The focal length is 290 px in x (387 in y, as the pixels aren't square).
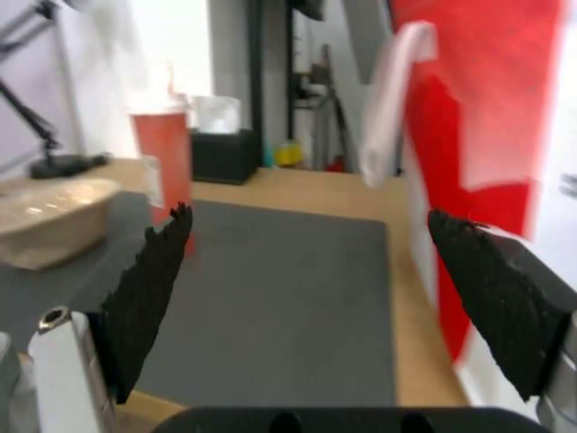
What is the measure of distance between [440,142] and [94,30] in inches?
42.71

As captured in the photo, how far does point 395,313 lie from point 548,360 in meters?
0.31

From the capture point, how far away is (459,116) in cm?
22.8

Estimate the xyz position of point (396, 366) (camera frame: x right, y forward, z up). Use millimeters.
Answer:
(113, 306, -117)

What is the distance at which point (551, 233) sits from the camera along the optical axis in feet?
0.63

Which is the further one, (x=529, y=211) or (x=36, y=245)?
(x=36, y=245)

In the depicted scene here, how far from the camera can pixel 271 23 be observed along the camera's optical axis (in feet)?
3.97

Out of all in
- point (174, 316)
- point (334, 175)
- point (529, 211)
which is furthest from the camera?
point (334, 175)

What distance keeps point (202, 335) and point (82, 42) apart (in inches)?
38.98

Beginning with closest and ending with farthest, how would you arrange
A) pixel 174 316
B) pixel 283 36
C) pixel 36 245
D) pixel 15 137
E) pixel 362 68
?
pixel 174 316
pixel 36 245
pixel 15 137
pixel 283 36
pixel 362 68

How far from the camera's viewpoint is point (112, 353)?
0.243ft

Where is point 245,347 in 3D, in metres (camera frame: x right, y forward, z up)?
(-0.048, 0.325, -0.108)

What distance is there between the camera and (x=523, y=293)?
0.255 feet

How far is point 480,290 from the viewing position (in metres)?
0.10

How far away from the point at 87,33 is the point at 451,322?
3.802ft

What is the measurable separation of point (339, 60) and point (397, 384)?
2.77 m

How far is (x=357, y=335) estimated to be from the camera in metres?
0.34

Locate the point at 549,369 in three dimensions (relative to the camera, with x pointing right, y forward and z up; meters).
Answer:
(0.066, 0.074, -0.029)

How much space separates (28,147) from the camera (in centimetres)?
105.9

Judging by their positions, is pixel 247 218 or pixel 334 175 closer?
pixel 247 218

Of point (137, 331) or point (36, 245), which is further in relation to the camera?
point (36, 245)

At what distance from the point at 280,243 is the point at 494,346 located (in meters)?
0.42

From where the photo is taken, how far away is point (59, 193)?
52.0 cm
